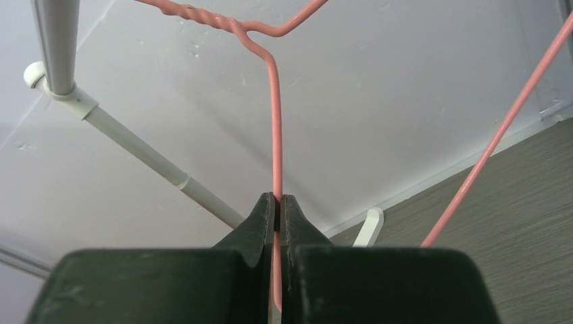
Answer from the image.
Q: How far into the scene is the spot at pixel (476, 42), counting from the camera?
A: 43.1 centimetres
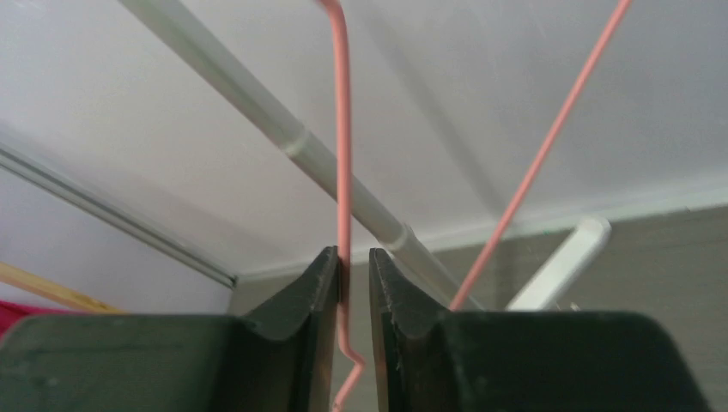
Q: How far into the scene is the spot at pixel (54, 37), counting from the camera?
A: 42.7 centimetres
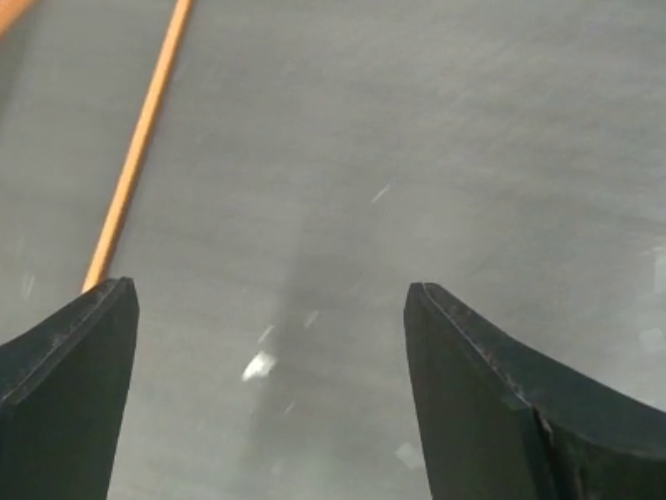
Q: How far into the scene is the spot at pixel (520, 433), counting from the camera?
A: 8.3 centimetres
